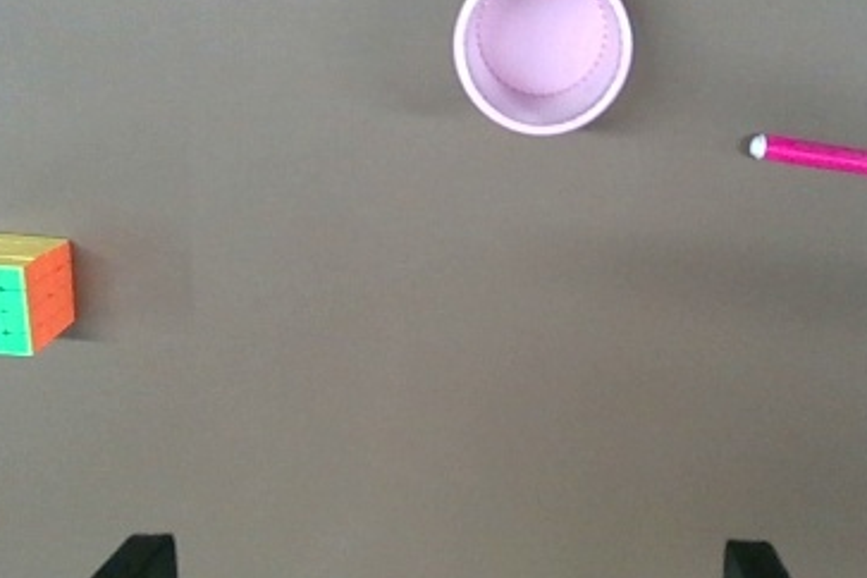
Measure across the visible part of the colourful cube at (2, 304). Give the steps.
True size ~ 8.1 cm
Edges: (2, 232), (2, 352)
Size in pixels = 352 - 232 = 120 px
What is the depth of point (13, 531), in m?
0.689
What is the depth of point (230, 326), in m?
0.632
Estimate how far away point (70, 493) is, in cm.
67.7
